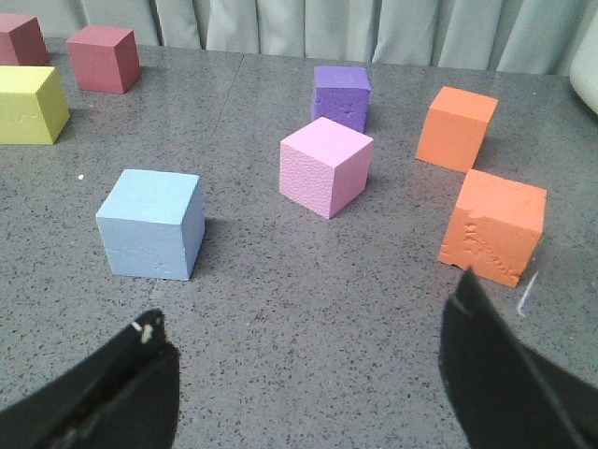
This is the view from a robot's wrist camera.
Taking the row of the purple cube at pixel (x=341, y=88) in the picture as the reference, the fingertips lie below it.
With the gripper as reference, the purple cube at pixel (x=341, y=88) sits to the right.
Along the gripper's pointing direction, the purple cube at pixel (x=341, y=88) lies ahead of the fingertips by 16.3 in.
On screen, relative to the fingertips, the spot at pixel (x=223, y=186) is higher.
